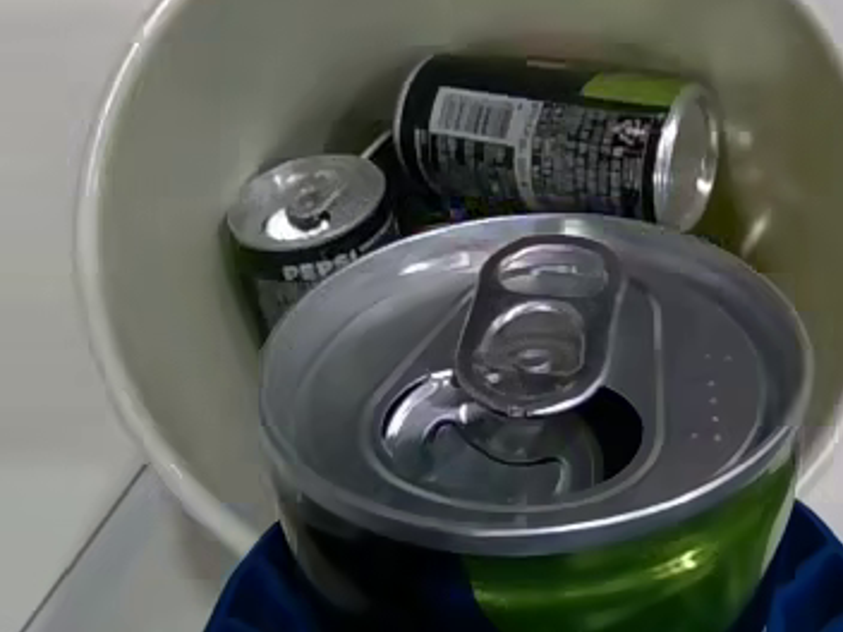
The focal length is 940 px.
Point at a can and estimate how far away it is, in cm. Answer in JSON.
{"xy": [482, 135], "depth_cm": 30.3}
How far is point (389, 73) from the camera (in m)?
0.332
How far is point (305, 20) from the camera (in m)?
0.293
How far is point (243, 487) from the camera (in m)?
0.231
